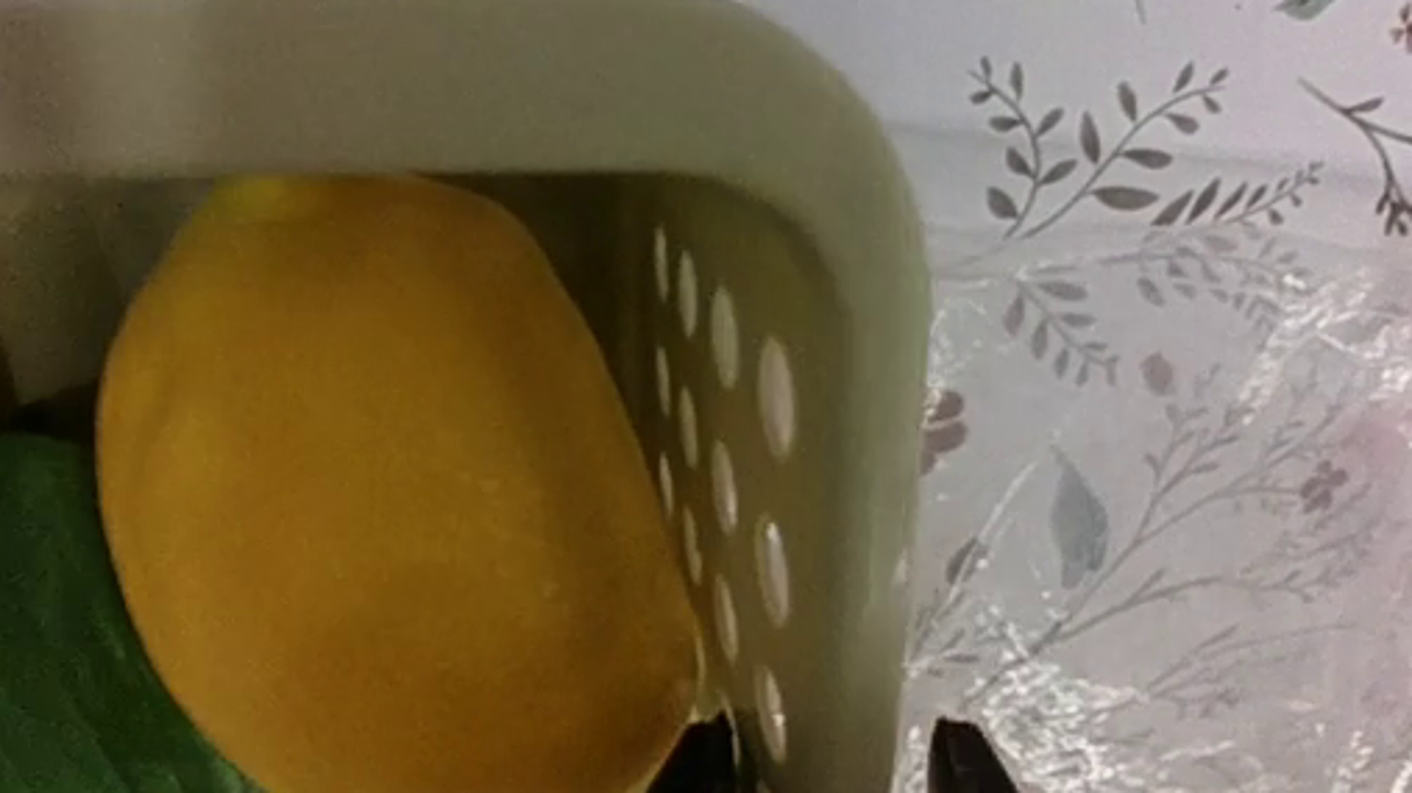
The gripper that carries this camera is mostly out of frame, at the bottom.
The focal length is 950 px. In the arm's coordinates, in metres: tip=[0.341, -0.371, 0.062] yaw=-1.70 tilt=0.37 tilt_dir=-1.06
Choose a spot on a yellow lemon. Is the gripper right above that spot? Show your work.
Yellow lemon: pixel (388, 541)
Where the gripper would land: (832, 759)
Offset right in the image ≈ -0.040 m
Offset up in the image ≈ 0.034 m
Image right, in the arm's axes = (cos(yaw), sin(yaw)) = (cos(-1.70), sin(-1.70)) = (-0.129, -0.992)
Image up, in the arm's axes = (-sin(yaw), cos(yaw)) = (0.992, -0.129)
Move = offset right × image right + offset up × image up = -0.040 × (-0.129, -0.992) + 0.034 × (0.992, -0.129) = (0.039, 0.035) m
Target = tip + move = (0.341, -0.371) + (0.039, 0.035) = (0.380, -0.336) m
Distance to move = √(0.039² + 0.035²) = 0.052 m
Lined up (within 0.02 m)? 0.052 ≥ 0.02, so no
